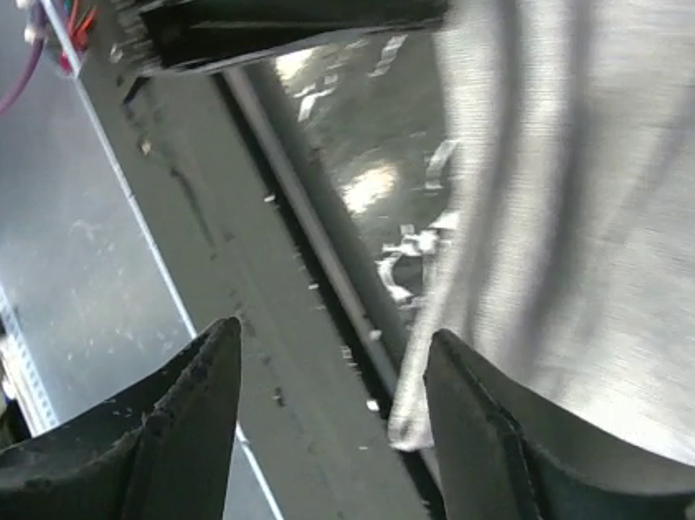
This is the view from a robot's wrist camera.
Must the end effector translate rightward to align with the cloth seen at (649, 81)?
Yes
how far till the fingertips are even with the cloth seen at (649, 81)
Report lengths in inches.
2.9 inches
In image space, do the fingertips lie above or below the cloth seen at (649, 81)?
Below
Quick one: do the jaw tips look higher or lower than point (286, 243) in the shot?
Lower
